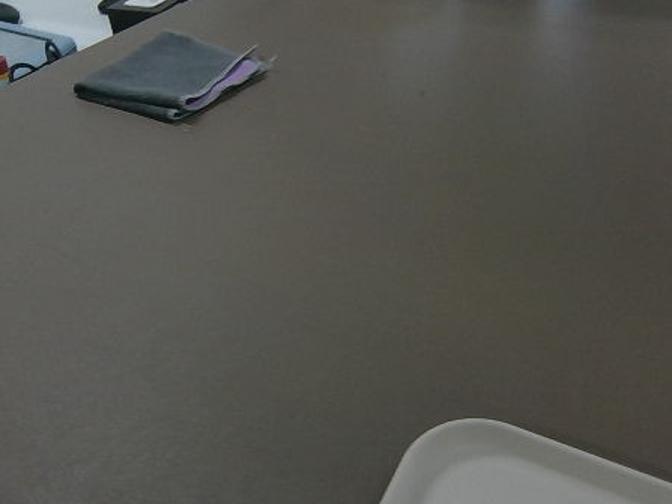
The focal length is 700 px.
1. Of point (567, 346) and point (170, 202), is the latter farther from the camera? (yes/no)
yes
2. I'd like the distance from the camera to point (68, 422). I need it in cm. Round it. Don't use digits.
thirty-three centimetres
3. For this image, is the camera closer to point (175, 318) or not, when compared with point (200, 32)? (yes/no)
yes
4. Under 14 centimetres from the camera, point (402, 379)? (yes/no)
no
